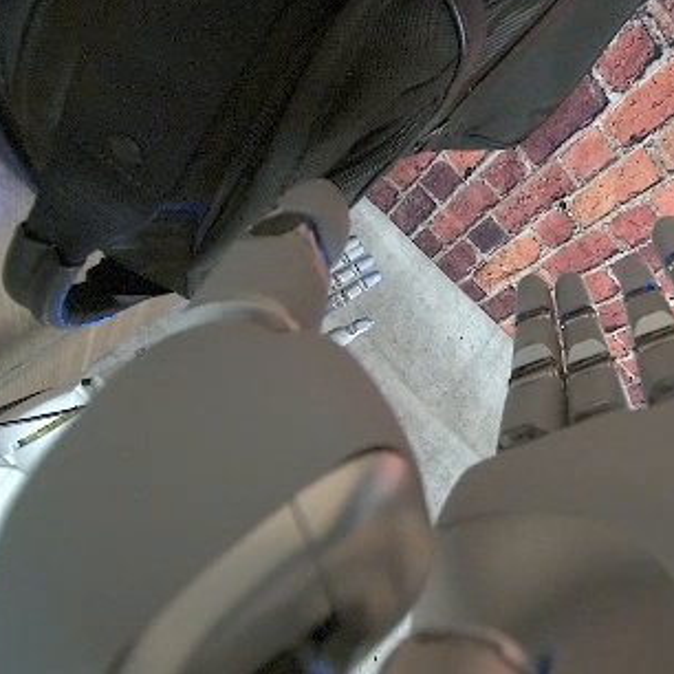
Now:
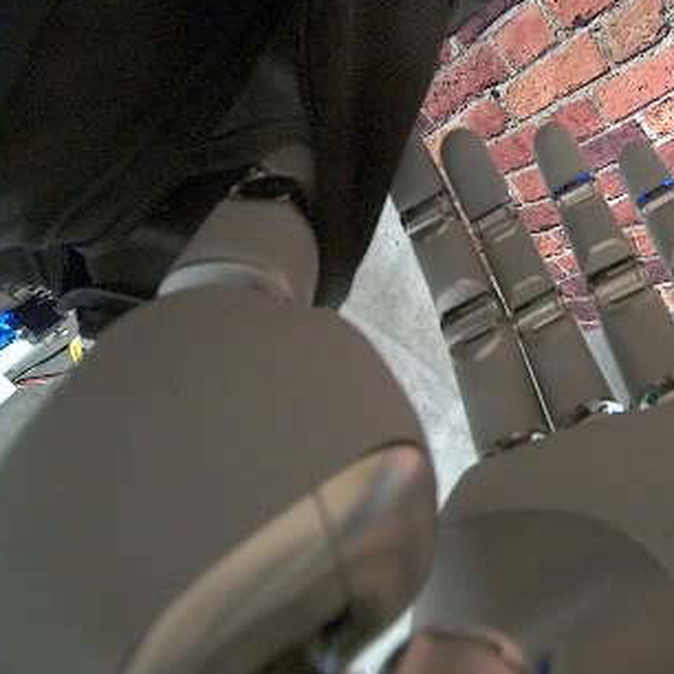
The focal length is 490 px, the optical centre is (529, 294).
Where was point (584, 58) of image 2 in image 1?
[640, 169]
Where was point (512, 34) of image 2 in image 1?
[577, 153]
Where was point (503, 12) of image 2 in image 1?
[569, 136]
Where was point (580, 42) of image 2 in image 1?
[636, 156]
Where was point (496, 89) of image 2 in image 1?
[564, 200]
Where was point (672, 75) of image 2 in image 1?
out of view
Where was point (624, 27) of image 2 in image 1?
out of view
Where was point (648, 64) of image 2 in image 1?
out of view
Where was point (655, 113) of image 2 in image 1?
out of view
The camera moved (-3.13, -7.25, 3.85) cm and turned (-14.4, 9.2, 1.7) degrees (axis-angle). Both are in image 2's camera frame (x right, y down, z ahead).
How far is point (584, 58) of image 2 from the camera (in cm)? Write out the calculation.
Same point in image 1: (640, 169)
Lens distortion: small, but non-square pixels can throw off triangulation
Depth ≈ 69.3 cm
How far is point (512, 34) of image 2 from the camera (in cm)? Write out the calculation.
Same point in image 1: (577, 153)
Lens distortion: small, but non-square pixels can throw off triangulation
Depth ≈ 70.4 cm
